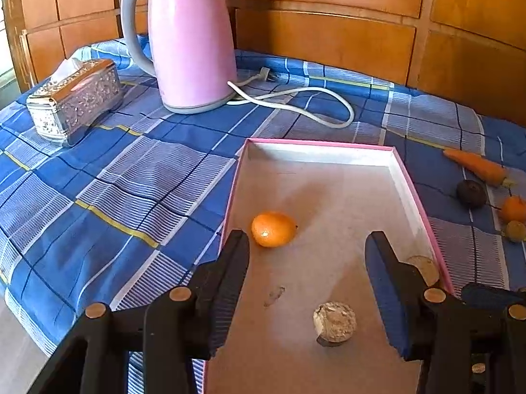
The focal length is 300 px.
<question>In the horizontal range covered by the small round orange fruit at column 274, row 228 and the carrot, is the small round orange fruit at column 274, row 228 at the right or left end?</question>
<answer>Left</answer>
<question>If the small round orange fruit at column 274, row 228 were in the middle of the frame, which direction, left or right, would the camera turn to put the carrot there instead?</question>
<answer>Right</answer>
